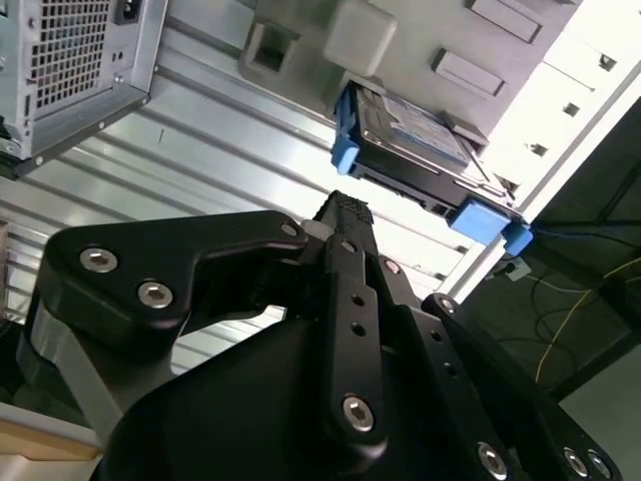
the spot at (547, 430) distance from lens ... 8.7 cm
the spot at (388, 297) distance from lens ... 11.3 cm
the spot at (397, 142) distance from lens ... 21.4 cm
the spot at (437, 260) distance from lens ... 42.4 cm
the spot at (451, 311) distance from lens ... 12.0 cm
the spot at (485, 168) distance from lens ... 25.8 cm
